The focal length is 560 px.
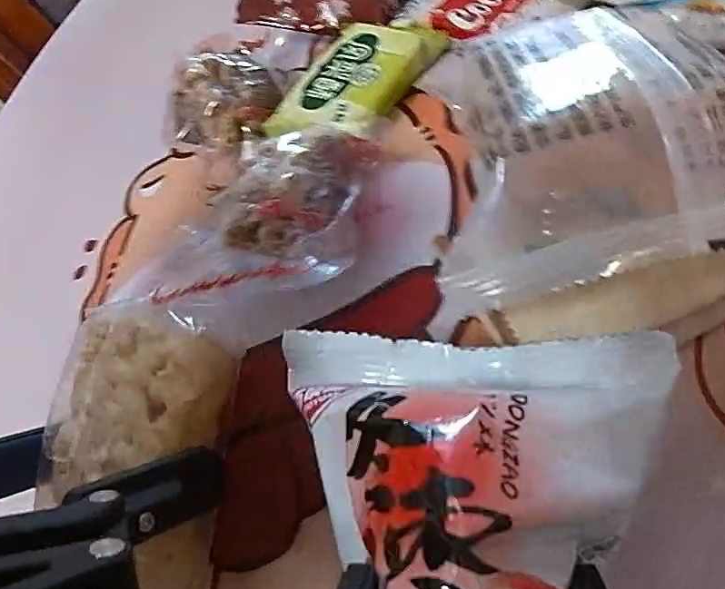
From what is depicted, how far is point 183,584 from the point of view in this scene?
14.8cm

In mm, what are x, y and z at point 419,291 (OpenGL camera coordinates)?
(18, 1, -174)

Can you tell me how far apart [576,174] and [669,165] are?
2.1 centimetres

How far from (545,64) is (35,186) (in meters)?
0.314

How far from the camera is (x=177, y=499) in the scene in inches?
5.14

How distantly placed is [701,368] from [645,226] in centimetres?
5.4

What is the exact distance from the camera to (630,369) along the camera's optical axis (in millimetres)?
104

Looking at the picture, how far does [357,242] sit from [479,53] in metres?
0.075

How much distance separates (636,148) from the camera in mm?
108

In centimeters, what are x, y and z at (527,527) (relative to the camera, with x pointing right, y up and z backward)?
(2.8, -4.0, -8.6)

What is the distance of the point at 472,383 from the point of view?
110 millimetres

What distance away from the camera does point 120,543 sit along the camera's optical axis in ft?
0.291

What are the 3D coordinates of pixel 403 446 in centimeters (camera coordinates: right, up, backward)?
(0.7, -2.7, -9.7)

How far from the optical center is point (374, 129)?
20.3 cm

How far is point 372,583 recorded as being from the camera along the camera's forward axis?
0.093 metres

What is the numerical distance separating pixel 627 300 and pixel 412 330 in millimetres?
65

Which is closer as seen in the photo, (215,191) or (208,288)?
(208,288)

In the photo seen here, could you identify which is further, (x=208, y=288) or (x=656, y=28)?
(x=208, y=288)

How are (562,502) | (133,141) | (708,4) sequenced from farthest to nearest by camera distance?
(133,141) > (708,4) > (562,502)

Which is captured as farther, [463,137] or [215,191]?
[215,191]

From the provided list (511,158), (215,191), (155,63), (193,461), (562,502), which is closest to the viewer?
(562,502)

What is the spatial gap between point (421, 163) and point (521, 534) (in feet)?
0.468

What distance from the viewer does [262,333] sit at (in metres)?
0.188
